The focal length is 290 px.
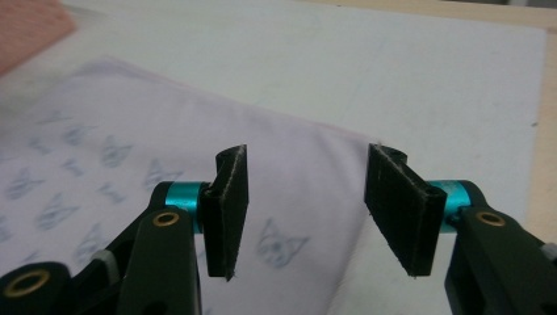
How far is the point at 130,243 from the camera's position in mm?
68

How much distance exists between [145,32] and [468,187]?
400mm

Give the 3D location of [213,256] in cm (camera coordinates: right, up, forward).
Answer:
(-1.7, -2.6, 7.5)

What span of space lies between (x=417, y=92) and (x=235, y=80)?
0.160m

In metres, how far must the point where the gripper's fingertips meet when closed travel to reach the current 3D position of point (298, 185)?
0.081

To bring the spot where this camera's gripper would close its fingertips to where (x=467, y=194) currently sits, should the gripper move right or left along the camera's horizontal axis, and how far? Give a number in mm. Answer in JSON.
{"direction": "right", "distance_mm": 42}

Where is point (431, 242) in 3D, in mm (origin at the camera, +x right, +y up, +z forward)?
(38, -21, 70)

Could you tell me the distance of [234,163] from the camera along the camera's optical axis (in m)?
0.088

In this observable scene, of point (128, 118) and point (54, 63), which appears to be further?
point (54, 63)

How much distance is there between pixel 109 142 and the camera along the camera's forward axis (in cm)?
24.8

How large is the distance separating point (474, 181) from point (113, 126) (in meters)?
0.288

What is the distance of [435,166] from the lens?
186 mm

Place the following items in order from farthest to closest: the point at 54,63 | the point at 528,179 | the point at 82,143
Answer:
1. the point at 54,63
2. the point at 82,143
3. the point at 528,179

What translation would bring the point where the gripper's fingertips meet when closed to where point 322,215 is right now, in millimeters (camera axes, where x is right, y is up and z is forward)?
(19, -30, 65)

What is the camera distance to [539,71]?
0.730 ft

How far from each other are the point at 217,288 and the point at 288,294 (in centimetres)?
4.0

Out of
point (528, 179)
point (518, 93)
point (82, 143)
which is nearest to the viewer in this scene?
point (528, 179)

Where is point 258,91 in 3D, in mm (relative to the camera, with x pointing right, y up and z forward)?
(-18, 59, 258)

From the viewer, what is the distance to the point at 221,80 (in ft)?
0.906

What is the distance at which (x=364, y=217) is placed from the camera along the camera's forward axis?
17.2cm

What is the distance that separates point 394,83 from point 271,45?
0.134 metres

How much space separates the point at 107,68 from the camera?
1.063 ft

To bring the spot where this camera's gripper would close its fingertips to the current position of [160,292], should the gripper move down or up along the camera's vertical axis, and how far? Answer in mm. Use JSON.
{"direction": "down", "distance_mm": 17}

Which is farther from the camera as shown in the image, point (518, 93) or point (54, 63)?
point (54, 63)

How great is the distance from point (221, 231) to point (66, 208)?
0.200m

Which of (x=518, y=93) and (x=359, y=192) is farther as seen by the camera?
(x=518, y=93)

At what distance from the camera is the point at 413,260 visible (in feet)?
0.237
